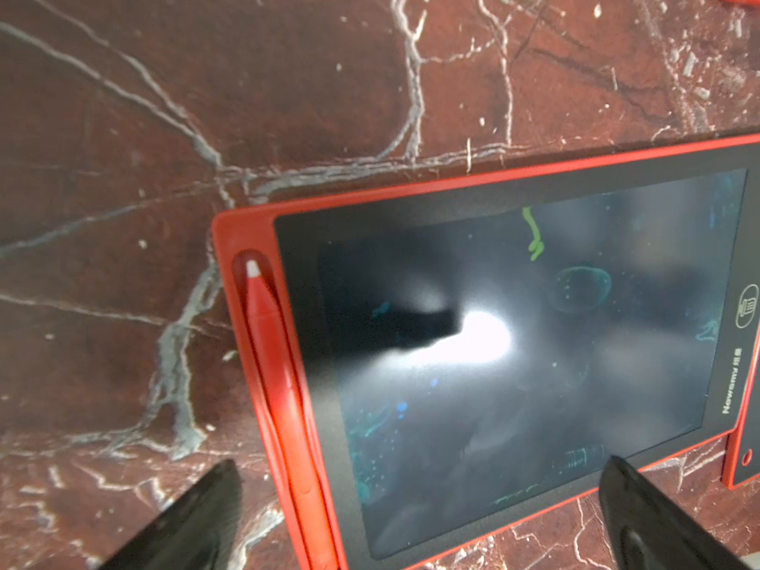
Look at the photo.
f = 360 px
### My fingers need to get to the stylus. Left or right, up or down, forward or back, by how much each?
The move is 45 mm to the left, 32 mm up and 24 mm forward.

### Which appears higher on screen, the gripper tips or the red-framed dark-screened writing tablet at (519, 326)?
In the shot, the red-framed dark-screened writing tablet at (519, 326) appears higher than the gripper tips.

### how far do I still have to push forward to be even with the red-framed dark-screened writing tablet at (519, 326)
Approximately 47 mm.

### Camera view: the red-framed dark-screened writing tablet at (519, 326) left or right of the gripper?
Hmm, right.

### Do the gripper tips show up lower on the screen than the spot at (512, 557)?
No.

